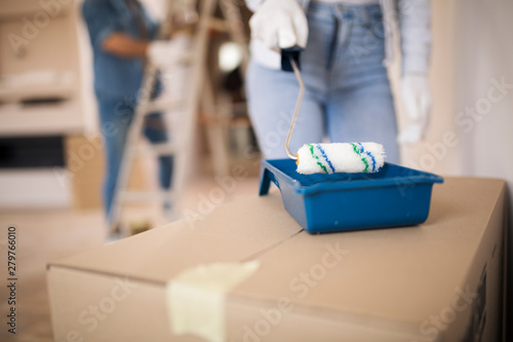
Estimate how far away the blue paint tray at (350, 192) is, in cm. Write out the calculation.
Edge pixels: (258, 192), (431, 198)
Physical span: about 21.1 cm
Span in the image = sqrt((431 - 258)^2 + (198 - 192)^2) = 173 px
Focal length: about 390 px
Depth = focal length * physical span / span in the image = 390 * 21.1 / 173 = 47.6 cm
